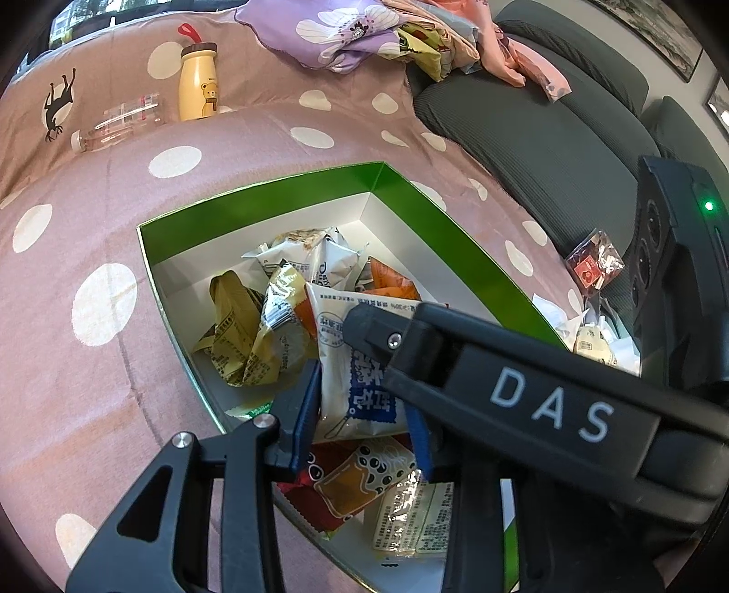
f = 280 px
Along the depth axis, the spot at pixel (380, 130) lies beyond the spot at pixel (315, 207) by 27 cm.
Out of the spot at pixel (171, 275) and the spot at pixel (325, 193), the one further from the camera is the spot at pixel (325, 193).
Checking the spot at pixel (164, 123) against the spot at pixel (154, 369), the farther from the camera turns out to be the spot at pixel (164, 123).
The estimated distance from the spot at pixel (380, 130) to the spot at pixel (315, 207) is 38 cm.
